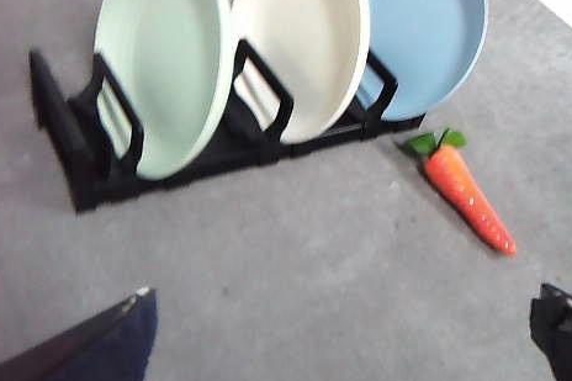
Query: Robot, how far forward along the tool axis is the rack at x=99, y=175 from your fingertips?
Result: 35.5cm.
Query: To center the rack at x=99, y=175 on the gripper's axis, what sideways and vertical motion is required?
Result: Left 21.6cm, down 8.6cm.
